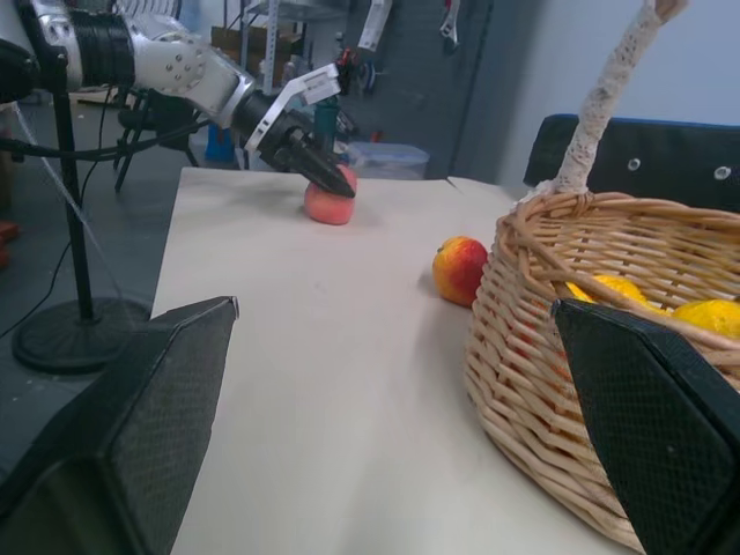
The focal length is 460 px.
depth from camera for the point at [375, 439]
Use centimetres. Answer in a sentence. The camera sees the point at [375, 439] at a depth of 23.8 cm.
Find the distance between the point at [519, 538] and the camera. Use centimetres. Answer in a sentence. The point at [519, 538] lies at roughly 19.4 cm from the camera.
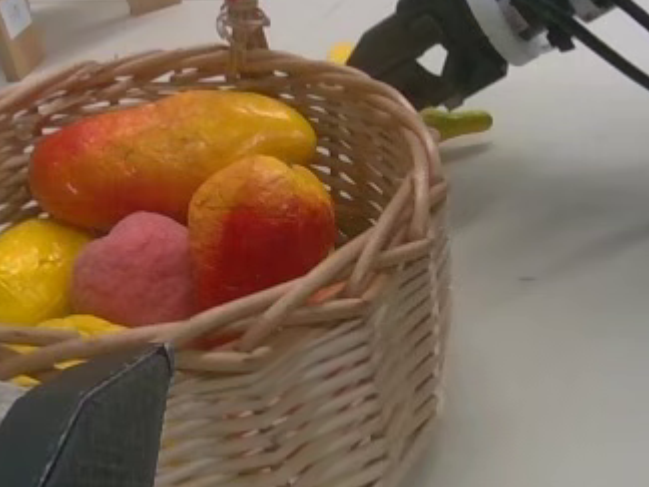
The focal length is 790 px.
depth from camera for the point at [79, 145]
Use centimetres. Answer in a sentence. The camera sees the point at [79, 145] at a depth of 31.2 cm.
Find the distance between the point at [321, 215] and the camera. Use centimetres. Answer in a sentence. The point at [321, 215] lies at roughly 26.6 cm from the camera.
